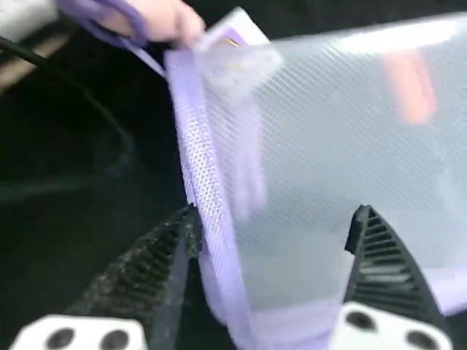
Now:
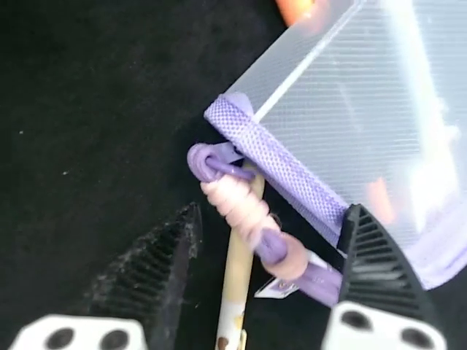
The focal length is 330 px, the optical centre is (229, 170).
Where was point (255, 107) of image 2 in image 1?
moved
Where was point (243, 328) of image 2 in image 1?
out of view
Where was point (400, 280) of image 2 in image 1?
on the gripper
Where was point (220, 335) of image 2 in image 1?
out of view
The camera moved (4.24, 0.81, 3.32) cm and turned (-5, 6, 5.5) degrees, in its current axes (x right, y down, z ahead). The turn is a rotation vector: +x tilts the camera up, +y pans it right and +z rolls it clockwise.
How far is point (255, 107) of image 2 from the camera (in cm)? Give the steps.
In image 1: it moved, so can't triangulate
Depth ~ 13.4 cm
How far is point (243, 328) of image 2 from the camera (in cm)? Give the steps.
In image 1: out of view, so can't triangulate
Depth ~ 15.7 cm
